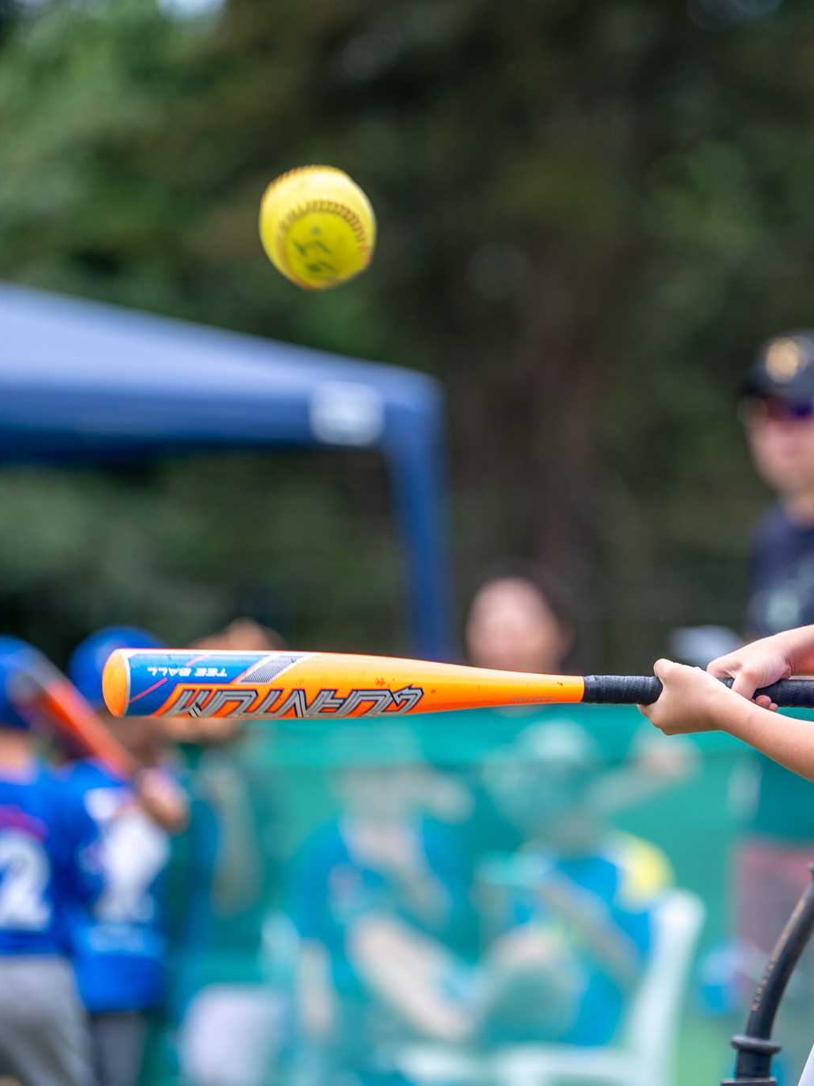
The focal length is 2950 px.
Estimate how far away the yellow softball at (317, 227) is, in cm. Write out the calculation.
Endpoints: (317, 165), (317, 290)
Actual span ≈ 28.3 cm
Apparent span = 290 − 165 = 125 px
Distance = focal length × actual span ÷ apparent span = 2950 × 28.3 ÷ 125 = 667.9 cm
